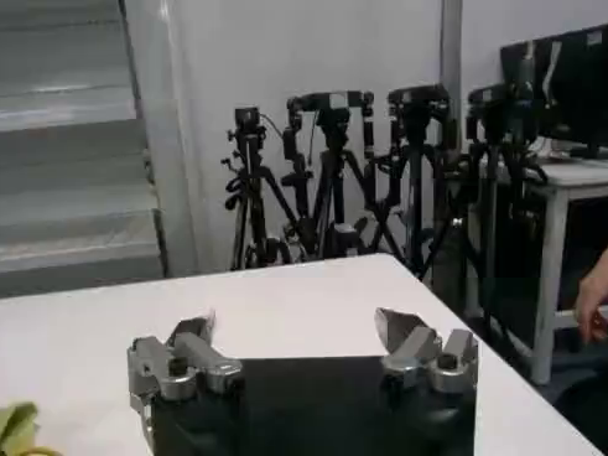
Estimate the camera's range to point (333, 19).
161.2 centimetres

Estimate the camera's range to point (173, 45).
151.8 centimetres

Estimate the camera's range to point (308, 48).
162.3 centimetres

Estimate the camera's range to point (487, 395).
36.4 centimetres

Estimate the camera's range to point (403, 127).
133.2 centimetres

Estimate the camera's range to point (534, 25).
172.7 centimetres

